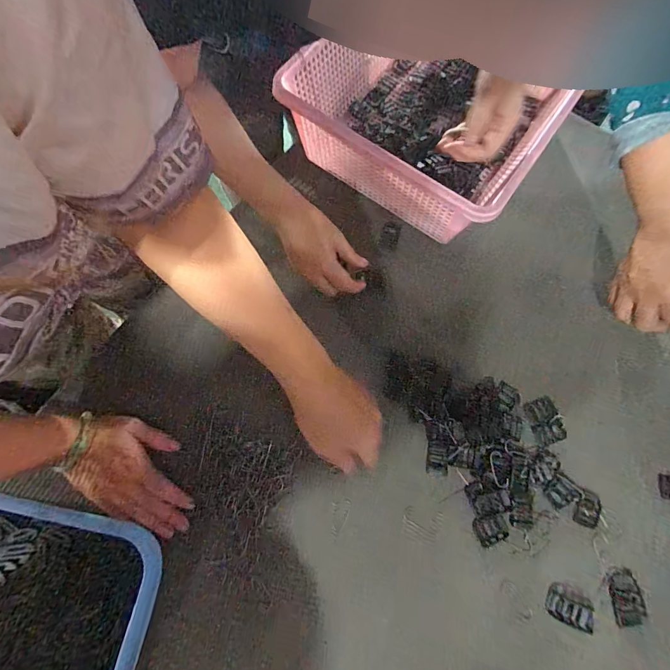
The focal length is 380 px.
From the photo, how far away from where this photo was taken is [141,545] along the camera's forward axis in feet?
1.112

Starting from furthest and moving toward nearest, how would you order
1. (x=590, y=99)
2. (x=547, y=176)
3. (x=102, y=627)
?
(x=590, y=99), (x=547, y=176), (x=102, y=627)

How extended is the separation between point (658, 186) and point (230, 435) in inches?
22.16

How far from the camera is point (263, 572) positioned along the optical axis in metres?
0.419

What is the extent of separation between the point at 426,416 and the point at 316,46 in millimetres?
472

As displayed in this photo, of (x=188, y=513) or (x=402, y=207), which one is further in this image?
(x=402, y=207)

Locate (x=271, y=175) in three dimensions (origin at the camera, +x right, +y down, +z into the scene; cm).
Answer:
(-7.3, -18.2, 43.1)

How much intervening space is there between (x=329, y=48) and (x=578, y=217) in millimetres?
418

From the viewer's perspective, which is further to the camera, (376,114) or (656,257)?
(376,114)

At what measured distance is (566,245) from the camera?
21.36 inches

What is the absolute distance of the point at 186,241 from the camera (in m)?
0.302

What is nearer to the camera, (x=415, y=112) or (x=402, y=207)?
(x=402, y=207)

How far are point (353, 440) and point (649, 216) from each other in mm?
419

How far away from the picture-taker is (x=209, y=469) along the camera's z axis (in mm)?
435

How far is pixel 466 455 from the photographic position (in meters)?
0.448

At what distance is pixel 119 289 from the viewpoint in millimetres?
522

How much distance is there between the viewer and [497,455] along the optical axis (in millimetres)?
446

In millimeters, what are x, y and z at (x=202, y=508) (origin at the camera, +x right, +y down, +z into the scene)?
(-149, 195, 422)

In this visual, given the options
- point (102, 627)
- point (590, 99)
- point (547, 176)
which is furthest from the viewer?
point (590, 99)

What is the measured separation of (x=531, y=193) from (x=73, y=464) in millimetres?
698

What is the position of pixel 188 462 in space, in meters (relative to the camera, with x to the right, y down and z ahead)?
(-0.169, 0.147, 0.433)

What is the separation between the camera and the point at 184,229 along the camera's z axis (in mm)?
300

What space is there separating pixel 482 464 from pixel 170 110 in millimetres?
452
